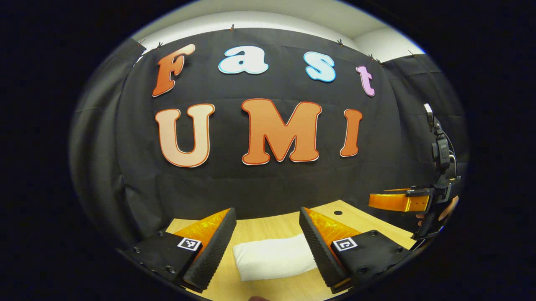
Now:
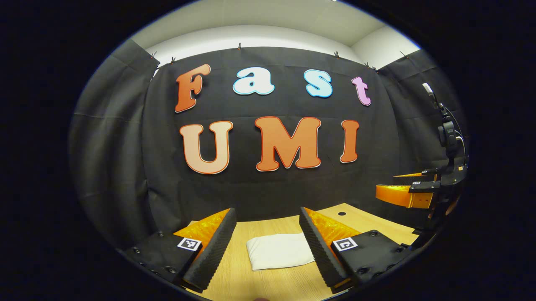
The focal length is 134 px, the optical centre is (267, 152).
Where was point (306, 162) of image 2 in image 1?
[302, 155]
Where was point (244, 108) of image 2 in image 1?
[230, 89]
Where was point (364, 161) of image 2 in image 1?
[365, 157]
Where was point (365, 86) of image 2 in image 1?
[369, 76]
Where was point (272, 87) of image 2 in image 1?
[265, 66]
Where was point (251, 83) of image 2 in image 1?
[240, 62]
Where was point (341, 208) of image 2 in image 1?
[337, 206]
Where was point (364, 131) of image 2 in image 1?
[366, 123]
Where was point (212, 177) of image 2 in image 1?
[191, 171]
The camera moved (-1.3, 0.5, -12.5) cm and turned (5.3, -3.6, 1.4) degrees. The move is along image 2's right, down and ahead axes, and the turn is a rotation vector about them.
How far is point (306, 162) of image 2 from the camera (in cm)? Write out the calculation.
Same point in image 1: (302, 155)
Lens distortion: small
Without the rotation = (302, 155) rotated by (-5.3, 3.6, -1.4) degrees = (312, 167)
Disparity in x = 312 − 306 = 6 px, too small to triangulate
Depth ≈ 73.3 cm
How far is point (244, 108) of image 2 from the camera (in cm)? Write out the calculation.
Same point in image 1: (230, 89)
Lens distortion: too large to triangulate
Depth ≈ 66.9 cm
